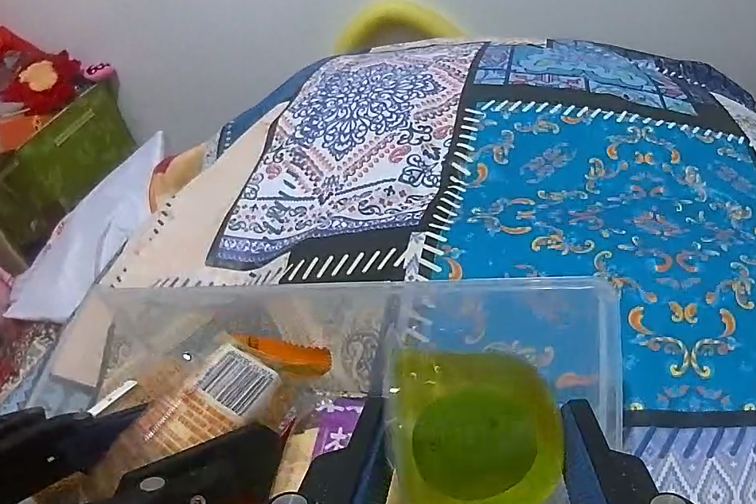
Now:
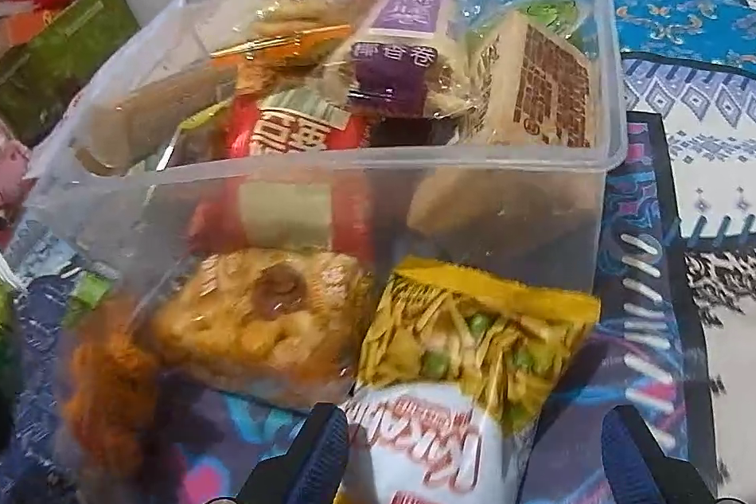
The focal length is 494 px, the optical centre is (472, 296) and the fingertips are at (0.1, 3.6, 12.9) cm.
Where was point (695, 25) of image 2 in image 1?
[727, 333]
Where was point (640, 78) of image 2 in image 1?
[651, 461]
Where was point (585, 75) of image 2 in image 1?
out of view
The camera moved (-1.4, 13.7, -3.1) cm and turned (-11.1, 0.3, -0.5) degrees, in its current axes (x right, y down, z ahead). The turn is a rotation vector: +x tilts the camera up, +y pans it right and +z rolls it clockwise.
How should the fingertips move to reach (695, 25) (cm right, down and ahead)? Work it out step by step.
In image 1: (727, 333)
Lens distortion: too large to triangulate
Depth ≈ 23.8 cm
Right of the camera ≈ 13.2 cm
Down from the camera ≈ -16.0 cm
Offset = (right, down, depth) − fingertips = (13.2, -16.0, 23.8) − (0.1, 3.6, 12.9) = (13.1, -19.6, 10.9) cm
Between the fingers? no
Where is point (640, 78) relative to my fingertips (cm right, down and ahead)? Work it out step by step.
In image 1: (651, 461)
Lens distortion: too large to triangulate
Depth ≈ 21.6 cm
Right of the camera ≈ 8.3 cm
Down from the camera ≈ -10.7 cm
Offset = (right, down, depth) − fingertips = (8.3, -10.7, 21.6) − (0.1, 3.6, 12.9) = (8.2, -14.3, 8.7) cm
Between the fingers? no
